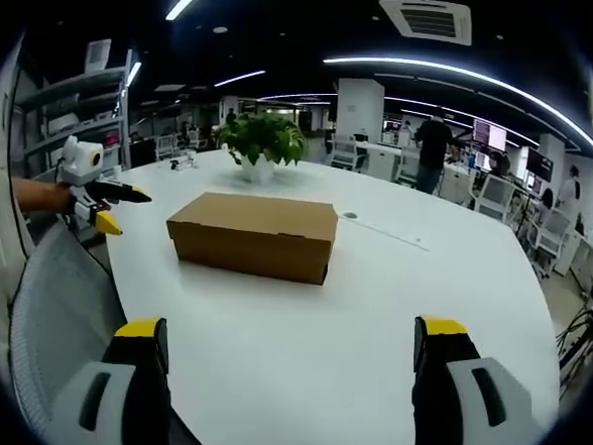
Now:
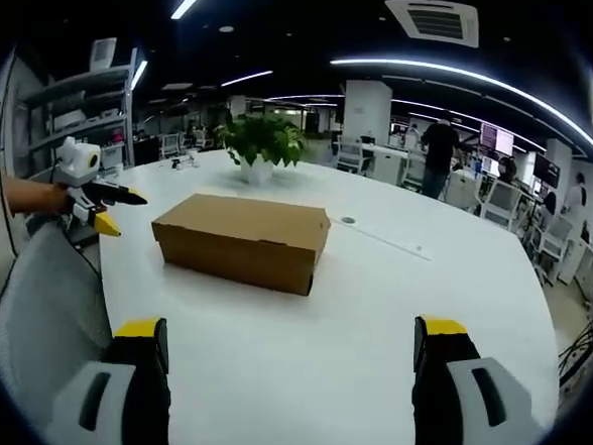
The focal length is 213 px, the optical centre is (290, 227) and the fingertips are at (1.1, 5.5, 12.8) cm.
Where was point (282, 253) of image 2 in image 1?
[299, 245]
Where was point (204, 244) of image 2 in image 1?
[221, 240]
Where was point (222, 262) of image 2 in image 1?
[239, 256]
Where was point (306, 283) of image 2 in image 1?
[321, 273]
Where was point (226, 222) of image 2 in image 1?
[242, 218]
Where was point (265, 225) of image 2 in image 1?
[279, 220]
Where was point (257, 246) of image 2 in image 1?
[274, 240]
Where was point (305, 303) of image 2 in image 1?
[320, 292]
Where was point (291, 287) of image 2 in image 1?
[308, 277]
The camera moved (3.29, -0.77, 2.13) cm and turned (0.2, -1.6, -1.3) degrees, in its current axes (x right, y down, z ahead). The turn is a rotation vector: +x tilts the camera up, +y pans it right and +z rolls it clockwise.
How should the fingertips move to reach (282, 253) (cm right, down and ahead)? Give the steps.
Match in image 1: (299, 245)
Lens distortion: small
Corrected for the turn = (299, 245) rotated by (-0.2, 1.6, 1.3) degrees = (305, 246)
Parallax in x = 305 - 282 = 23 px
Pixels from centre = 305 - 290 = 15 px
Depth = (focal length * move right - pixels from centre * move ahead) / parallax = (213 * 3.29 - 15 * 2.13) / 23 = (700.77 - 31.95) / 23 = 668.82 / 23 = 29.1 cm
Right of the camera = (x - centre x) * depth / focal length = (282 - 290) * 29.1 / 213 = -1.1 cm
Down from the camera = (y - centre y) * depth / focal length = (253 - 227) * 29.1 / 213 = 3.6 cm
From the fingertips = (right, down, depth) - fingertips = (-1.1, 3.6, 29.1) - (1.1, 5.5, 12.8) = (-2.2, -1.9, 16.3) cm
Would the fingertips close on that exact spot? no
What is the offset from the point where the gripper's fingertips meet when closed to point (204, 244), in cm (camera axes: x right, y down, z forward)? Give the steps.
Match in image 1: (221, 240)
Lens distortion: too large to triangulate
Depth by eye ≈ 32.4 cm
Right of the camera ≈ -13.9 cm
Down from the camera ≈ 2.8 cm
From the fingertips = (right, down, depth) - fingertips = (-13.9, 2.8, 32.4) - (1.1, 5.5, 12.8) = (-15.0, -2.7, 19.6) cm
Would the fingertips close on that exact spot? no
